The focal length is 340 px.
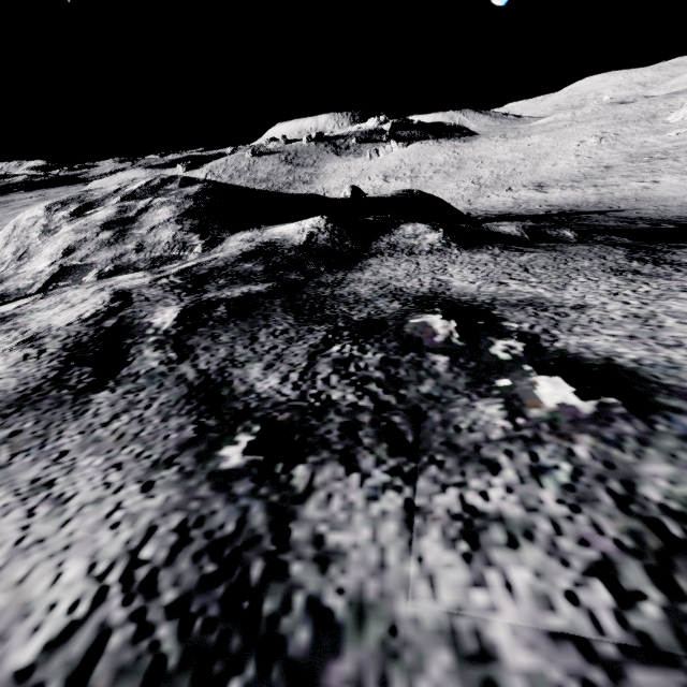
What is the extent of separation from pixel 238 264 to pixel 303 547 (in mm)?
2335

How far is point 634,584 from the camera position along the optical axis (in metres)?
0.52

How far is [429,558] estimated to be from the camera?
1.94ft

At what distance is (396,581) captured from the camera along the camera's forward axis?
0.56m

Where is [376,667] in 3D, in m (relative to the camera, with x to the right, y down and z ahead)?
(0.04, 0.44, 0.46)

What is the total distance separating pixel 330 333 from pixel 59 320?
149 cm

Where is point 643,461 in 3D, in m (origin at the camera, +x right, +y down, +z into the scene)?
(0.61, 0.24, 0.70)

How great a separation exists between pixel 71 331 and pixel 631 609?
6.90 ft

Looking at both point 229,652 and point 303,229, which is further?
point 303,229

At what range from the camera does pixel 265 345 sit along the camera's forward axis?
57.3 inches

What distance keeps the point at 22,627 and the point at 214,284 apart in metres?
1.92

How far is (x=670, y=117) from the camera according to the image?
141 feet

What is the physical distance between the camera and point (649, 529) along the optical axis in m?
0.58

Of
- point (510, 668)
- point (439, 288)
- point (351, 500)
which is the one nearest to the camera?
point (510, 668)

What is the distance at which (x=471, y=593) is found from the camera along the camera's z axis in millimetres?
535

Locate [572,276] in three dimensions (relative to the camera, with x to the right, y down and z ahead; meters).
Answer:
(1.29, -0.38, 1.94)

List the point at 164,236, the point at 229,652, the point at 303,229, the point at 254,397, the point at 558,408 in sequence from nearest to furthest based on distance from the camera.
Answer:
the point at 229,652 < the point at 558,408 < the point at 254,397 < the point at 303,229 < the point at 164,236

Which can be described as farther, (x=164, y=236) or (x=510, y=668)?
(x=164, y=236)

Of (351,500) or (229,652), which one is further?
(351,500)

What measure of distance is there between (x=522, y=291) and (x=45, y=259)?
16.4 ft

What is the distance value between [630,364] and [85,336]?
6.95ft

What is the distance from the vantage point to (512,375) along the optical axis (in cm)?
109

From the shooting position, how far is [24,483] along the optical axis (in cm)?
83
